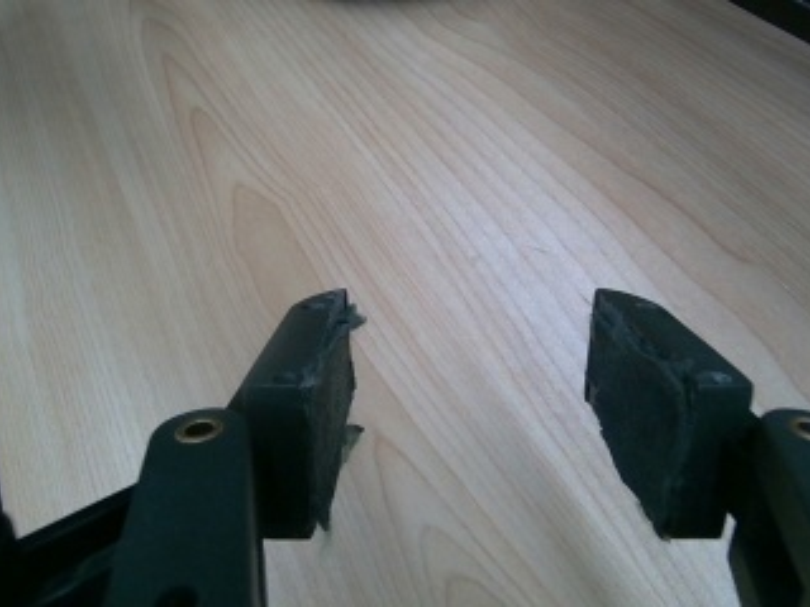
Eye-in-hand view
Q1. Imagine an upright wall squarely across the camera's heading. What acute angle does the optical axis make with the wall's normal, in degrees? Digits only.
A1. 61

